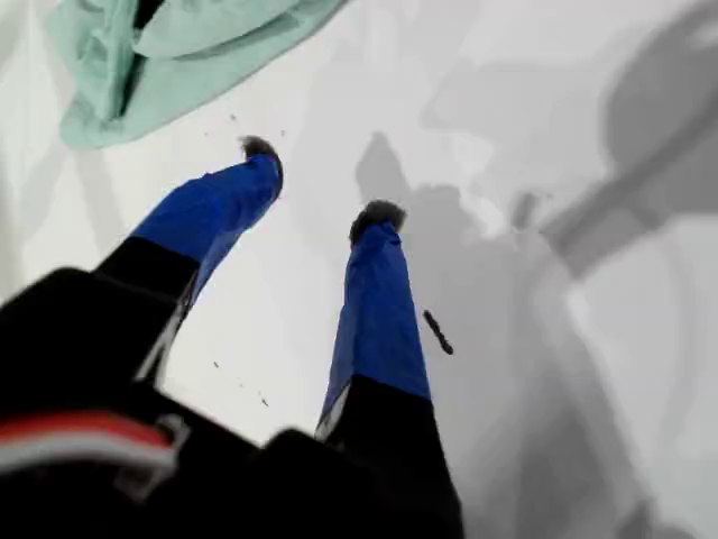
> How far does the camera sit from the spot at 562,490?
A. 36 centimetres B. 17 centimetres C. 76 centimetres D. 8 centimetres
B. 17 centimetres
